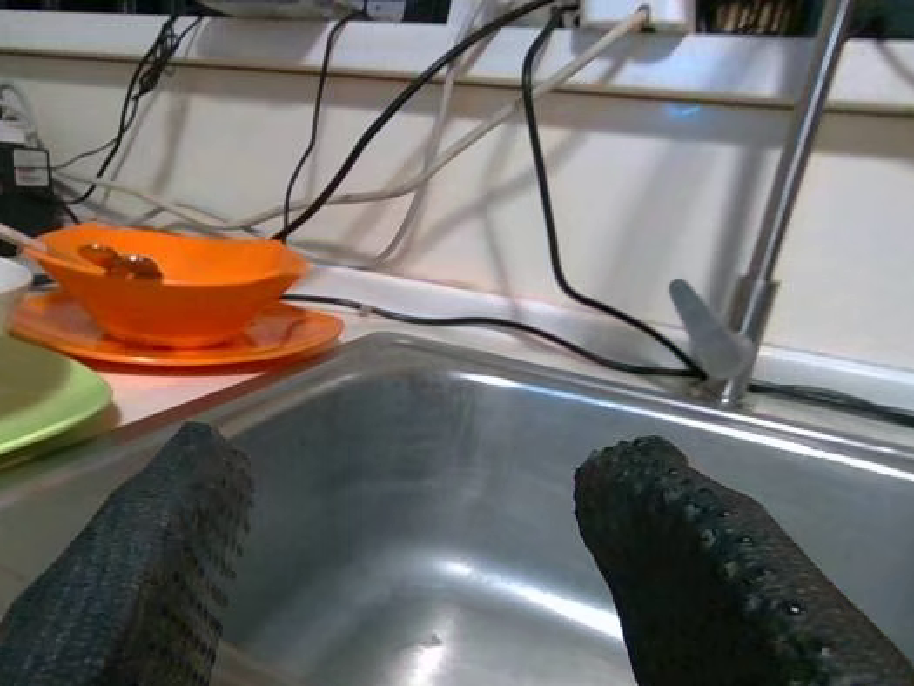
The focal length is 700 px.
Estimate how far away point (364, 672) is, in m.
0.45
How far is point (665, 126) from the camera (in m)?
0.51
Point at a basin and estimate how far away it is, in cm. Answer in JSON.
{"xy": [420, 591], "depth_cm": 51.4}
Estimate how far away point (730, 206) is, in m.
0.51
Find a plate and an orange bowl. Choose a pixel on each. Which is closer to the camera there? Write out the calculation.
Plate: at (30, 392), depth ≈ 34.1 cm
Orange bowl: at (223, 300), depth ≈ 42.1 cm
Compare the depths: 34.1 < 42.1
Answer: plate
